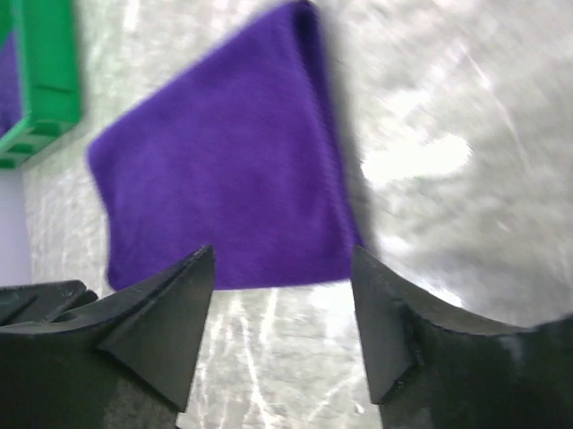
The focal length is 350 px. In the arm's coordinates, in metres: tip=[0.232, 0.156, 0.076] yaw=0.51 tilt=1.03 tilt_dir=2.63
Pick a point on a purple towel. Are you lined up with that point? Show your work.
Purple towel: at (226, 161)
Spot straight below the gripper: (356, 241)
Gap right in the picture ≈ -0.105 m
Gap up in the picture ≈ 0.050 m
Picture right, in the arm's axes = (cos(yaw), sin(yaw)) = (cos(0.51), sin(0.51)) = (0.873, 0.488)
Picture up, in the arm's axes = (-sin(yaw), cos(yaw)) = (-0.488, 0.873)
Move = gap right · picture right + gap up · picture up = -0.105 · (0.873, 0.488) + 0.050 · (-0.488, 0.873) = (-0.116, -0.008) m
Goal = tip + move = (0.232, 0.156) + (-0.116, -0.008) = (0.116, 0.148) m
Distance to move = √((-0.116)² + (-0.008)²) = 0.116 m
Lined up (within 0.02 m)? 0.116 ≥ 0.02, so no
